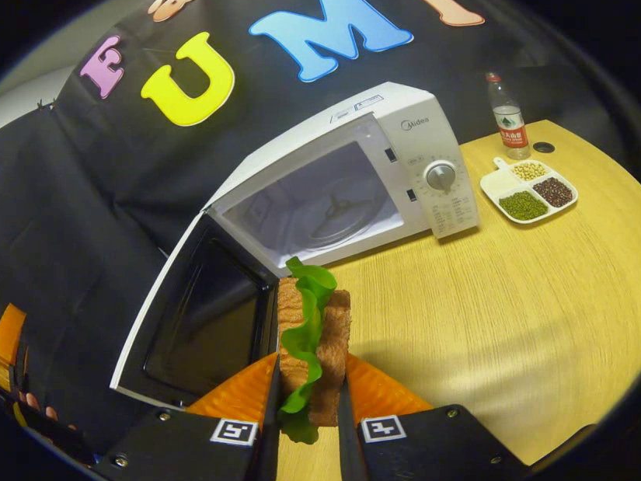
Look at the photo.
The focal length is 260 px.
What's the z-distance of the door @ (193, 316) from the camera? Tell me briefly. Around 25.9 centimeters.
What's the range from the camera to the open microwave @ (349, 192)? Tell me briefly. The depth is 47.9 centimeters.
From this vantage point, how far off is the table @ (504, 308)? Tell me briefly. Approximately 23.5 centimeters.
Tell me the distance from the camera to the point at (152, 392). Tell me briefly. Maybe 15.6 centimeters.
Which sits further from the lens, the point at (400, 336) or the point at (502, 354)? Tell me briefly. The point at (400, 336) is deeper.
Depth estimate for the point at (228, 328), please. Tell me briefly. That's 30.0 centimeters.
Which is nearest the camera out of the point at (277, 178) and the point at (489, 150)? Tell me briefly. The point at (277, 178), by the look of it.
